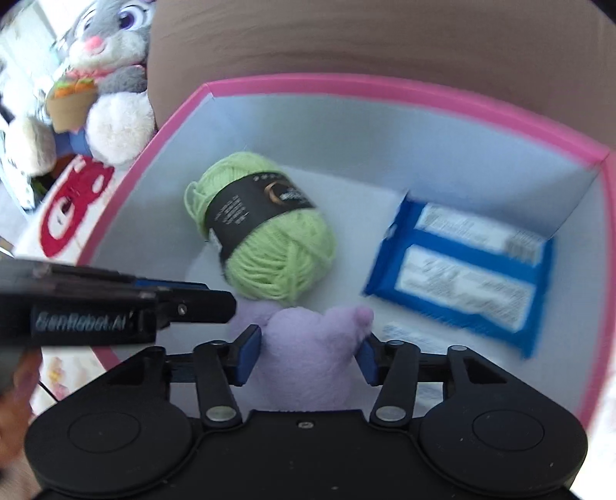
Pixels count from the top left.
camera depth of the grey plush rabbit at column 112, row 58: 28.1 cm
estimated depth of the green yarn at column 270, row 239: 15.7 cm
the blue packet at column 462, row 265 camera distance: 16.6 cm
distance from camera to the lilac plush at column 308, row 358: 12.8 cm
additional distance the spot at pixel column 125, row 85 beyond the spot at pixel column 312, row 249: 15.2 cm
